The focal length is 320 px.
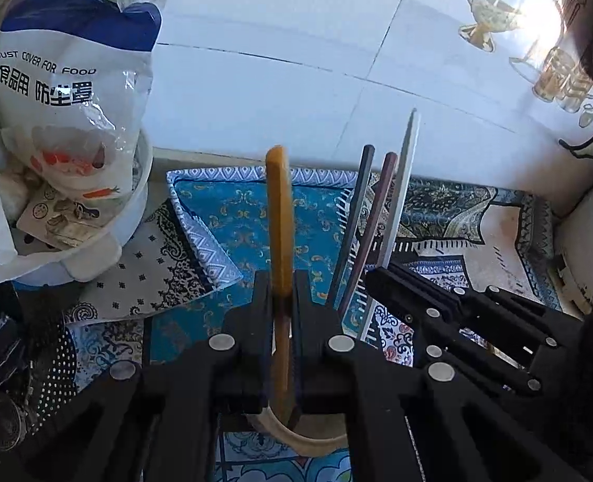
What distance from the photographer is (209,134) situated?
31.9 centimetres

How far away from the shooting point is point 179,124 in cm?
30.4

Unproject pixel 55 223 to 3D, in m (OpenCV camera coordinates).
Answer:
(-0.197, -0.008, 0.210)

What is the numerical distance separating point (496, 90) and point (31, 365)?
1.744ft

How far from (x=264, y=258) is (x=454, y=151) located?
0.273m

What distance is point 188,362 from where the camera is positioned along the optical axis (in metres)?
0.074

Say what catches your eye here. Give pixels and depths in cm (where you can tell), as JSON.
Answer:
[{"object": "clear plastic bag", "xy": [74, 72]}, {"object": "white round cup", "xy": [309, 441], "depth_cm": 16.9}, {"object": "long amber-yellow plastic spoon handle", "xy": [281, 218], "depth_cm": 10.4}]

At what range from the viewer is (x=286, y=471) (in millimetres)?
227

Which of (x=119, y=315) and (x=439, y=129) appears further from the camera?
(x=439, y=129)

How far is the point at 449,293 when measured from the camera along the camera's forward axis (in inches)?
6.26

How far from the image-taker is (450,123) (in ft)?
1.093

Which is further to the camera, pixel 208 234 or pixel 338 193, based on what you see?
pixel 338 193

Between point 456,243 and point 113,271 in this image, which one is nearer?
point 113,271

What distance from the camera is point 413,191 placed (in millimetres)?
399

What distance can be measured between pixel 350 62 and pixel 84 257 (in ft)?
0.912

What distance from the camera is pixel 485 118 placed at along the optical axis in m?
0.326

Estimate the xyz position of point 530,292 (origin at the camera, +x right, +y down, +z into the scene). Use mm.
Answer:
(387, 98, 427)

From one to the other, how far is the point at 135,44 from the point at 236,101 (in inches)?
6.25
